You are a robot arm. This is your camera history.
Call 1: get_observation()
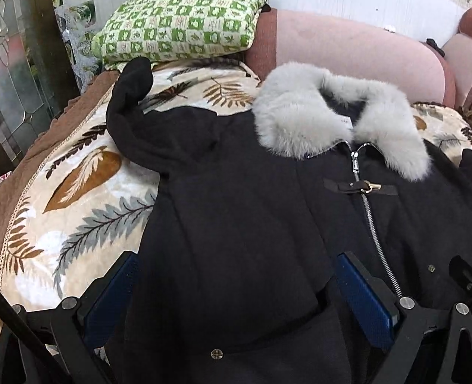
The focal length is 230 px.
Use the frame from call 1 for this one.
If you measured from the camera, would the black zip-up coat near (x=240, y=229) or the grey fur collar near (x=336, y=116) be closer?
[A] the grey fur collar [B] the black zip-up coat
B
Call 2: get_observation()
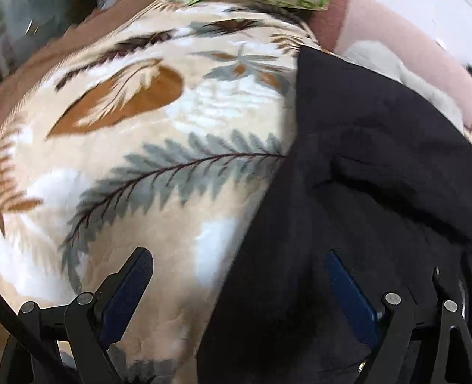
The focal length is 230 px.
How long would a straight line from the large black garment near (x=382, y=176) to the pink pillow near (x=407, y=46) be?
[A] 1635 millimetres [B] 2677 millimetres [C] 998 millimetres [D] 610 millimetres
D
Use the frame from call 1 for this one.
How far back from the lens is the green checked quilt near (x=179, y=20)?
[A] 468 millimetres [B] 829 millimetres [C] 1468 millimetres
A
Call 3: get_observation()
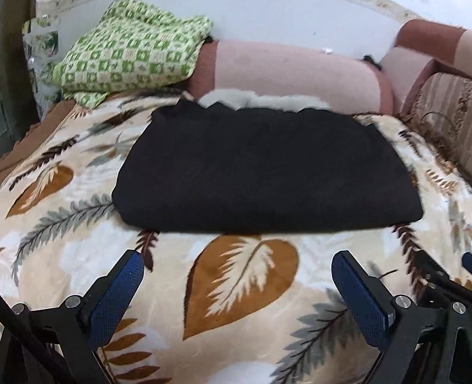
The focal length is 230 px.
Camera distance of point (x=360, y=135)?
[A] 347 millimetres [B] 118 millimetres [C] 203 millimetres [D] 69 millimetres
A
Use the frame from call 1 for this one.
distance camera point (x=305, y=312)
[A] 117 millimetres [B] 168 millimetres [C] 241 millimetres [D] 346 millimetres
B
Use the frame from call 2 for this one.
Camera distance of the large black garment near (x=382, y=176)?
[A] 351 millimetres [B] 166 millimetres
B
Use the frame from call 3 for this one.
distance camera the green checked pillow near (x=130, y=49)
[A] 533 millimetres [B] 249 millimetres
A
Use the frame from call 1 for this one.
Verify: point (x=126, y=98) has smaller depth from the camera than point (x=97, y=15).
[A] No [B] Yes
B
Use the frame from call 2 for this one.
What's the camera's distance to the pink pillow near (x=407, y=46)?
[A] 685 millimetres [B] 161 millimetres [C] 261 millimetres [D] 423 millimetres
D
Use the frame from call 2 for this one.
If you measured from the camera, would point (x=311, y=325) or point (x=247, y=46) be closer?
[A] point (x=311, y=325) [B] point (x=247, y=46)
A
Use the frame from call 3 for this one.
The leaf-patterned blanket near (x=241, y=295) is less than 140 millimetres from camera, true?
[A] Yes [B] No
B
